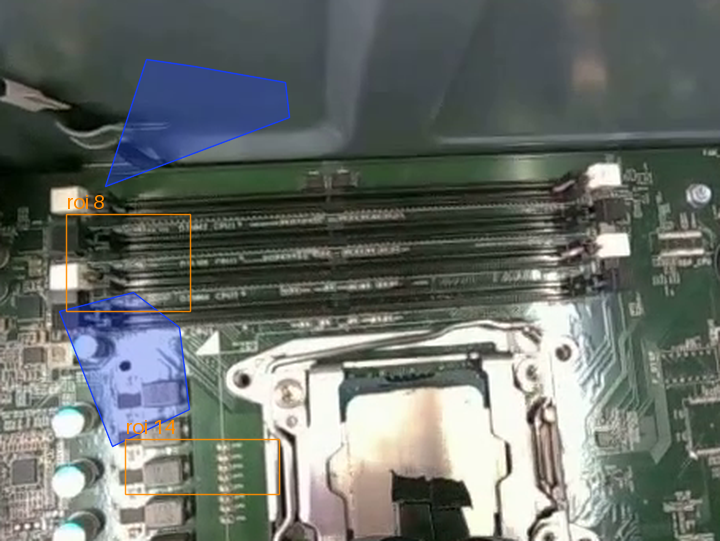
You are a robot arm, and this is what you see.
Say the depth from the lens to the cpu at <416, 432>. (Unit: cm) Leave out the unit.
17.5
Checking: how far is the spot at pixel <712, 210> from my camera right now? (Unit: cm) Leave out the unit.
20.0
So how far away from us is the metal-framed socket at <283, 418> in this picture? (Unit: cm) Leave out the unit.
17.7
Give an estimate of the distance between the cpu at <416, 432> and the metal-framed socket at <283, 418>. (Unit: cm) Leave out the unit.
3.7
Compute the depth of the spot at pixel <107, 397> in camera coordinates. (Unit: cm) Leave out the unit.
17.8
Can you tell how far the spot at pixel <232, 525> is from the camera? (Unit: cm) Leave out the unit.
17.6
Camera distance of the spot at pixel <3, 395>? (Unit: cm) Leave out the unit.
17.7
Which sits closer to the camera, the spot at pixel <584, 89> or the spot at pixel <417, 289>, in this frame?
spot at pixel <584, 89>
